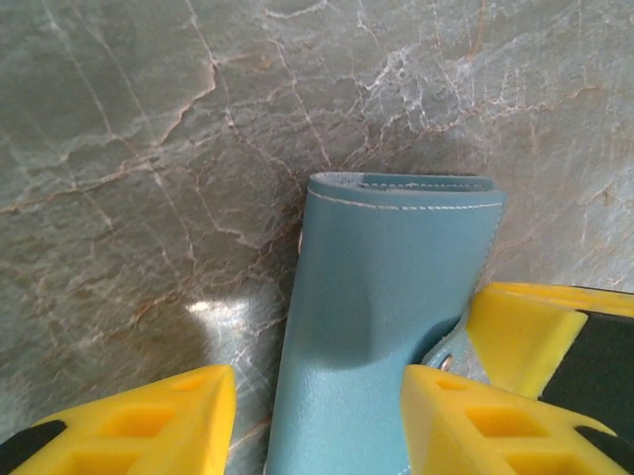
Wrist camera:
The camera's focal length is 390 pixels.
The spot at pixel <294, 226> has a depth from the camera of 4 in.
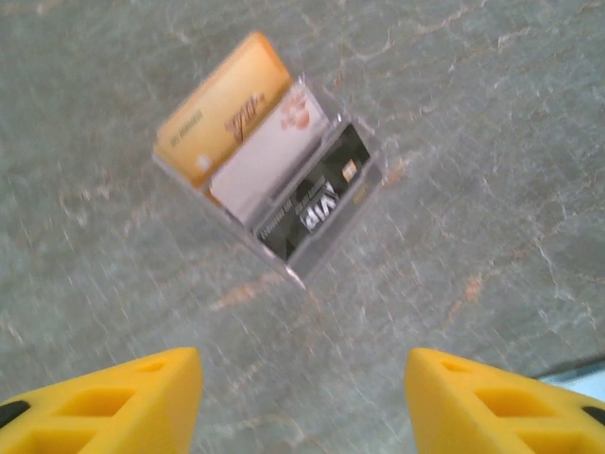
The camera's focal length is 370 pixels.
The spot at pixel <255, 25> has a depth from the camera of 12 in.
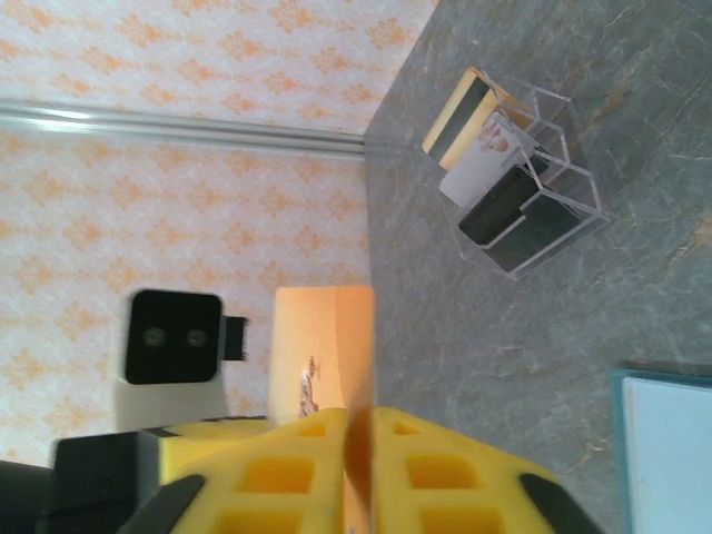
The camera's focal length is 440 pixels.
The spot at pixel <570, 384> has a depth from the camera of 12 in.
